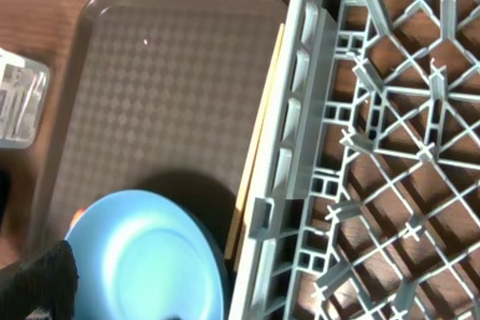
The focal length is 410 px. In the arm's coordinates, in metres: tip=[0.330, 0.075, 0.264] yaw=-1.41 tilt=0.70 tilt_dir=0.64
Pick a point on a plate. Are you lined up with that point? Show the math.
Plate: pixel (148, 257)
Spot straight below the gripper: (402, 220)
Offset right in the image ≈ -0.261 m
Offset up in the image ≈ -0.044 m
Image right, in the arm's axes = (cos(yaw), sin(yaw)) = (cos(-1.41), sin(-1.41)) = (0.160, -0.987)
Image up, in the arm's axes = (-sin(yaw), cos(yaw)) = (0.987, 0.160)
Move = offset right · image right + offset up · image up = -0.261 · (0.160, -0.987) + (-0.044) · (0.987, 0.160) = (-0.085, 0.251) m
Goal = tip + move = (0.330, 0.075) + (-0.085, 0.251) = (0.245, 0.326) m
Length of the move = √((-0.085)² + 0.251²) = 0.265 m
Lined up (within 0.02 m)? 0.265 ≥ 0.02, so no
